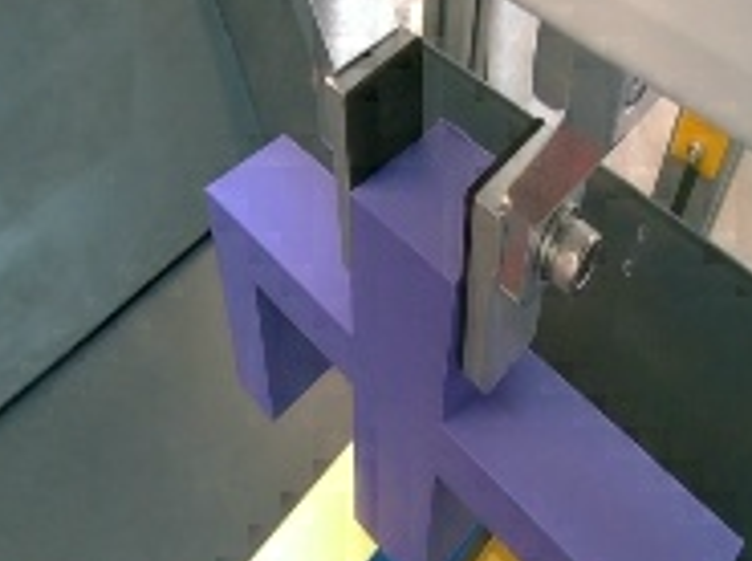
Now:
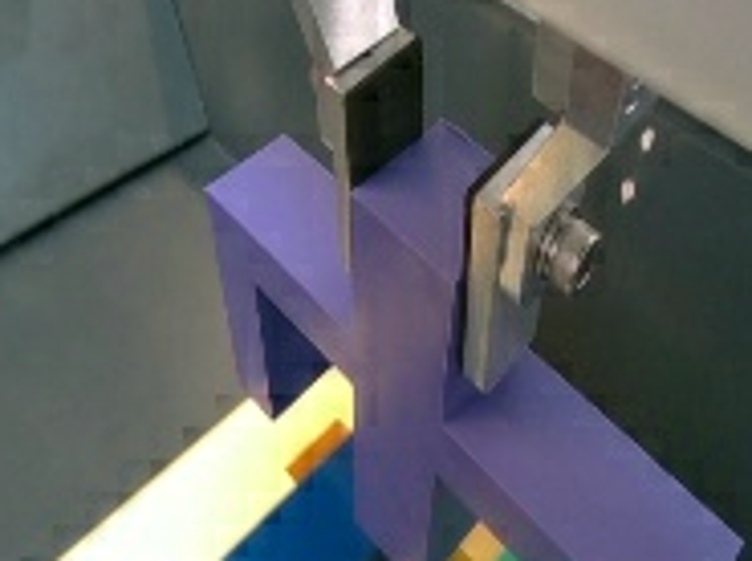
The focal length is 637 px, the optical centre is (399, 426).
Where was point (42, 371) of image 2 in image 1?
[176, 410]
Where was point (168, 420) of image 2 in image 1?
[279, 444]
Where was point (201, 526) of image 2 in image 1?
[333, 541]
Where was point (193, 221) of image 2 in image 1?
hidden
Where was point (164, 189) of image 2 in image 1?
hidden
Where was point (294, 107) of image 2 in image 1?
hidden
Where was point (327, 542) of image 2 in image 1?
hidden
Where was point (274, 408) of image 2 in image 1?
on the gripper
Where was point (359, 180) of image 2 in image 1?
on the gripper
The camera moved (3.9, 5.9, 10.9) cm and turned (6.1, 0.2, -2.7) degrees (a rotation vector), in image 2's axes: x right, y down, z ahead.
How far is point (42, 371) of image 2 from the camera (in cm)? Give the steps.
In image 1: (176, 410)
Lens distortion: small, but non-square pixels can throw off triangulation
Estimated depth ≈ 37.4 cm
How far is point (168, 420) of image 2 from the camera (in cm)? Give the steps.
In image 1: (279, 444)
Lens distortion: small
With the camera's turn undone = (279, 444) rotated by (-6.1, -0.2, 2.7) degrees = (273, 507)
Disparity in x = 273 − 168 = 105 px
Pixels from centre = 273 − 399 = -126 px
Depth = (focal length × move right − pixels from centre × move ahead) / disparity = (637 × 3.9 − (-126) × 10.9) / 105 = (2484.3 − (-1373.4)) / 105 = 3857.7 / 105 = 36.7 cm
